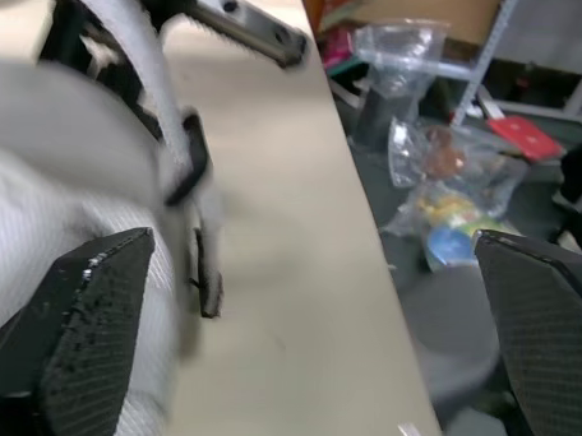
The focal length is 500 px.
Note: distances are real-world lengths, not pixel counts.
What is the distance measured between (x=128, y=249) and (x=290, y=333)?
2.88 inches

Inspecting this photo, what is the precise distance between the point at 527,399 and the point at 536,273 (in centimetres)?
2.1

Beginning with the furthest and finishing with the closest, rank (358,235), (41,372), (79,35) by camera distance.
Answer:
(358,235), (79,35), (41,372)

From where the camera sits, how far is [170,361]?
0.11m

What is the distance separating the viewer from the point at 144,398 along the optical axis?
99 millimetres

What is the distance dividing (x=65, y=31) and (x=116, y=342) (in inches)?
3.78

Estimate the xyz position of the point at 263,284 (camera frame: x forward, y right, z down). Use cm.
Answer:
(15.7, -0.9, 2.1)

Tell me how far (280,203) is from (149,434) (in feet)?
0.35

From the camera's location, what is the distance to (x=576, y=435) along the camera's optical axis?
72mm

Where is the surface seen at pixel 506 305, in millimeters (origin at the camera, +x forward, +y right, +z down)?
(93, 39, 16)

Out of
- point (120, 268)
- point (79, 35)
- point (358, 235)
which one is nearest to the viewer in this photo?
point (120, 268)

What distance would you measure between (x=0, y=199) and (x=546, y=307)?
94mm

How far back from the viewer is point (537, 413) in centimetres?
8.2

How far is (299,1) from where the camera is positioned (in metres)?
0.36

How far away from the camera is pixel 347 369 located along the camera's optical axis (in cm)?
14.2

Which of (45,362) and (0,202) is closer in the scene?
(45,362)

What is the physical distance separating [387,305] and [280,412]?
5.4cm

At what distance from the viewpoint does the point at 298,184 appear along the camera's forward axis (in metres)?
0.20

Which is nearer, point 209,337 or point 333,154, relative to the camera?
point 209,337

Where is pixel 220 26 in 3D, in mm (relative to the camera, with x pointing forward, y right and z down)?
(147, -21, -58)

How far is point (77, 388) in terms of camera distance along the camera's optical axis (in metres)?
0.06

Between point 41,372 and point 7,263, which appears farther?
point 7,263

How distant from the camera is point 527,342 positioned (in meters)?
0.09
